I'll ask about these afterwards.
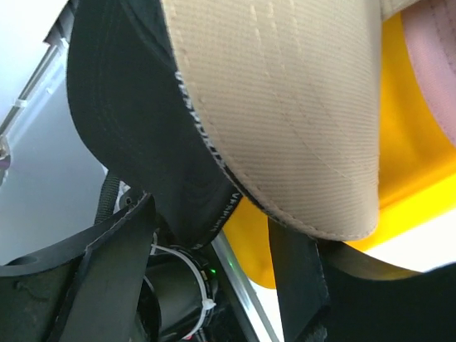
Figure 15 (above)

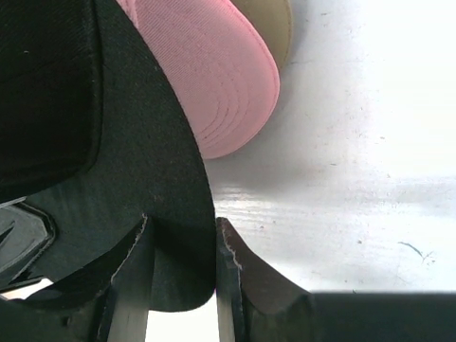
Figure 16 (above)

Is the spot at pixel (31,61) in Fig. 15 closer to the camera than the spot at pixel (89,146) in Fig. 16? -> No.
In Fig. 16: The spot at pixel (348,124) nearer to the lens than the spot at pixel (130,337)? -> No.
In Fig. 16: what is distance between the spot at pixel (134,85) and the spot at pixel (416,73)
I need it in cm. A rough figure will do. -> 13 centimeters.
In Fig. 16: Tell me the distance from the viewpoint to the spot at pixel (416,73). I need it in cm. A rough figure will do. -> 18 centimeters.
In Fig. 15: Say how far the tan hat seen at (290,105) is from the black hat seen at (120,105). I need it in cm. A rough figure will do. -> 14 centimeters.
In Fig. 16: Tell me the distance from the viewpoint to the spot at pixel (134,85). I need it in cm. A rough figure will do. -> 12 centimeters.
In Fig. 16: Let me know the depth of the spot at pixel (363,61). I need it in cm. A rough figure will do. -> 19 centimeters.
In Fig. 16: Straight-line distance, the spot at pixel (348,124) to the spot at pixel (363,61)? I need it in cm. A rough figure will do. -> 3 centimeters.
